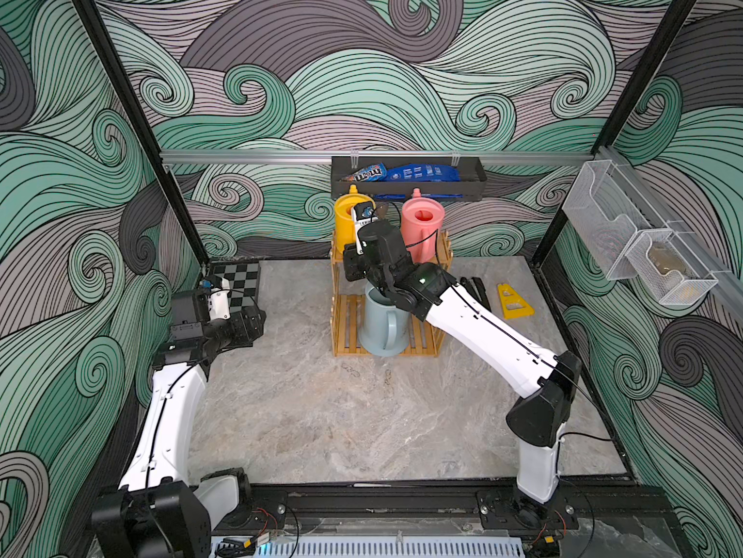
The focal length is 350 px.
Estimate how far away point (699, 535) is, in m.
0.69
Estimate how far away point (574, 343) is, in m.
1.07
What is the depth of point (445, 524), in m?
0.73
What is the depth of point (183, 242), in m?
1.15
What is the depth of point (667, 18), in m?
0.74
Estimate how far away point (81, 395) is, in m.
0.72
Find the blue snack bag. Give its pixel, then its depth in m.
(408, 172), 0.942 m
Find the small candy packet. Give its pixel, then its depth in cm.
(374, 172), 93.4 cm
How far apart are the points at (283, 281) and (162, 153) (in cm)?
49.8
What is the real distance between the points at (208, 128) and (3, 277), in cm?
57.2
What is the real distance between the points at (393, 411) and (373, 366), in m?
0.13
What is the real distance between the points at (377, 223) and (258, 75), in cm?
54.0
